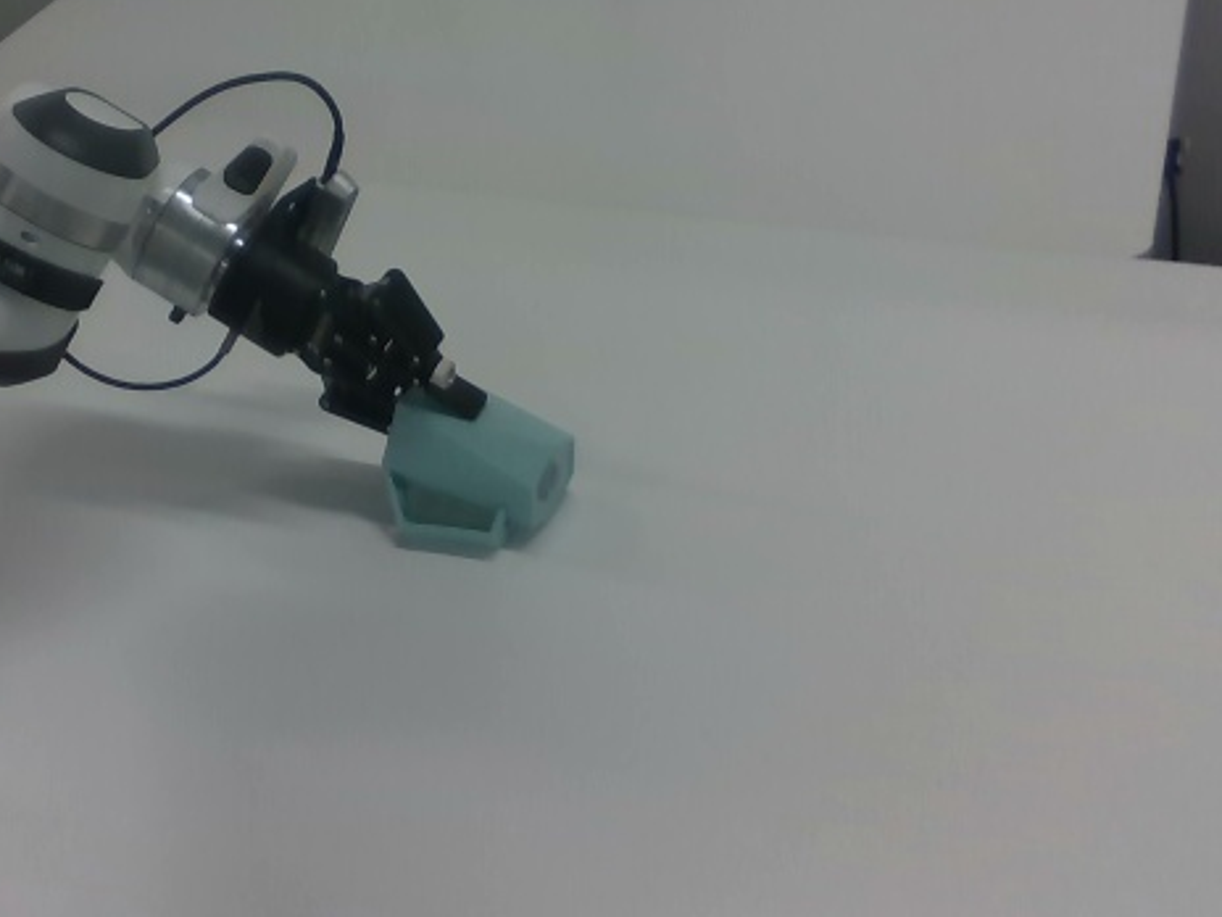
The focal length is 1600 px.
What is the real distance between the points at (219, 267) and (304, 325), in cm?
6.6
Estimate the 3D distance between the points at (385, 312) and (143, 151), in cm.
17.7
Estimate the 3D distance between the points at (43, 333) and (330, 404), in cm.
21.1
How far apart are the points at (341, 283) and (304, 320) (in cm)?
3.6
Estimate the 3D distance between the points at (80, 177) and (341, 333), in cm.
19.6
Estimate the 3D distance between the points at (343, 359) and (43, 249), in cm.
21.3
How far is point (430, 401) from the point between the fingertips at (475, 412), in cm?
2.9
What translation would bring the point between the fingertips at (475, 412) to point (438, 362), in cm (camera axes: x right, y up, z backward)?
-2.4, 3.2, 0.8
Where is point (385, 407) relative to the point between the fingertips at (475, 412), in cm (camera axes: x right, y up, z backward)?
-5.7, 0.2, -1.7
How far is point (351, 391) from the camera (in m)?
1.059
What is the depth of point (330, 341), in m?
1.015
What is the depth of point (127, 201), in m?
0.942
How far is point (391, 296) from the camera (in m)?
0.986
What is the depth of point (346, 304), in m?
1.001
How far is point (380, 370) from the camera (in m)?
1.015
